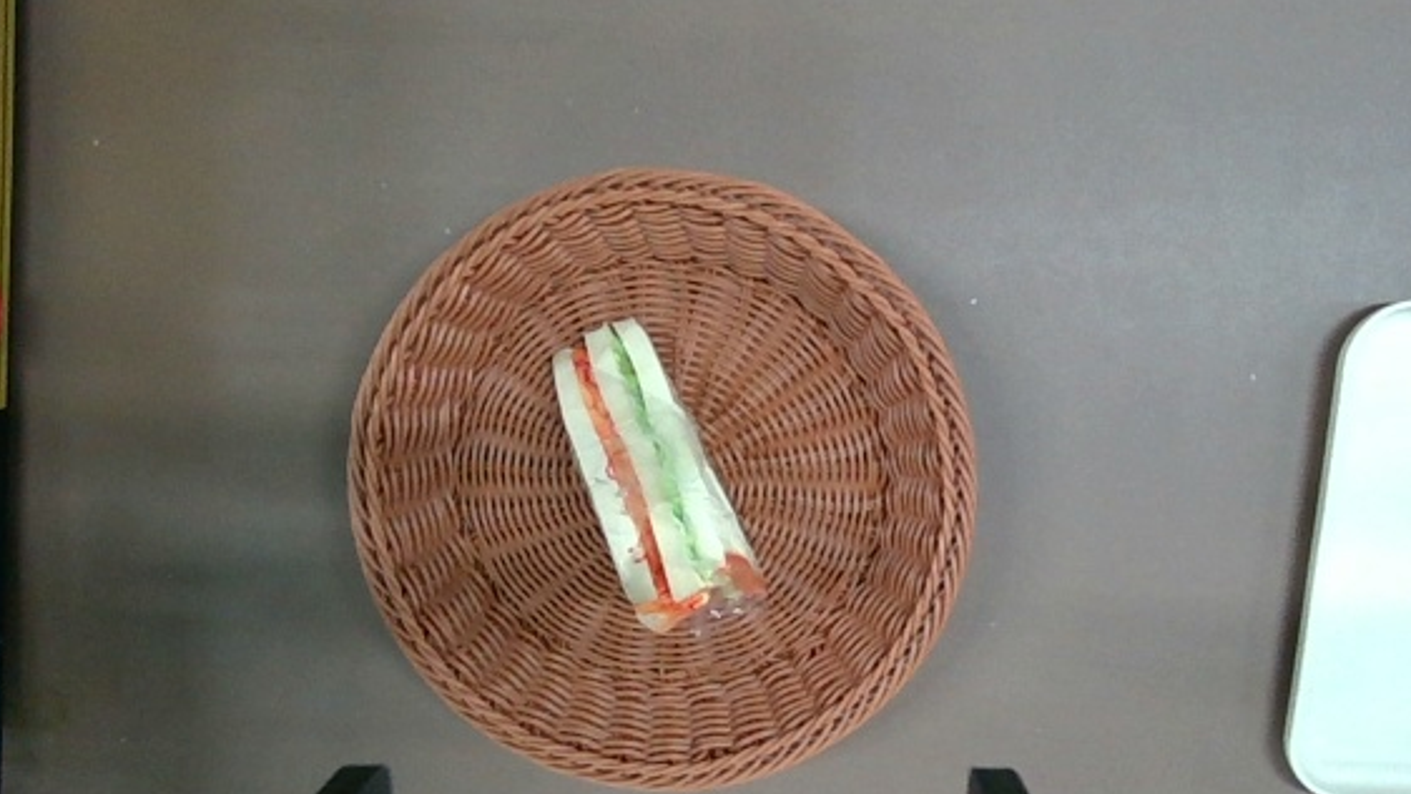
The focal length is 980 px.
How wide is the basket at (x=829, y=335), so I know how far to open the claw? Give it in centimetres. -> Around 29.1 centimetres across.
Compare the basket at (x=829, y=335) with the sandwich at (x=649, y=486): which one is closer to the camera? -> The sandwich, by the look of it.
